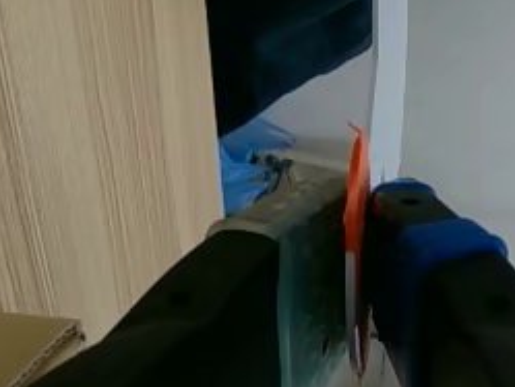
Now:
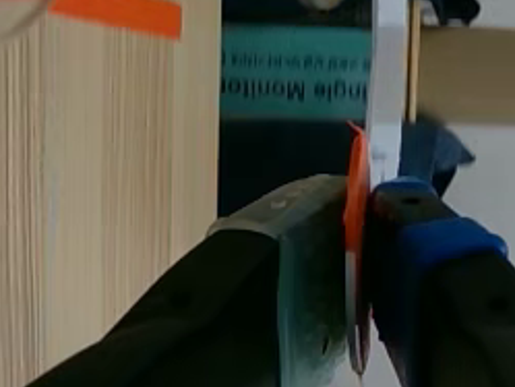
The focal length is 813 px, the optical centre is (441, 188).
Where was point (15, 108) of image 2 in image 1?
out of view
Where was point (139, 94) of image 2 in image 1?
out of view
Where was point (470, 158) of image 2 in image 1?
out of view
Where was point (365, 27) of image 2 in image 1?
out of view
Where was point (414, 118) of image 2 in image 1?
out of view
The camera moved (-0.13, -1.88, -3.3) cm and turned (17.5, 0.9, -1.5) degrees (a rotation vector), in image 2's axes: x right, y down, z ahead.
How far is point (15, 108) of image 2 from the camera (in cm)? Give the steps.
Match in image 1: out of view, so can't triangulate
Depth ≈ 30.1 cm
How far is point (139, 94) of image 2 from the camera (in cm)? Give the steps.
Match in image 1: out of view, so can't triangulate
Depth ≈ 40.0 cm
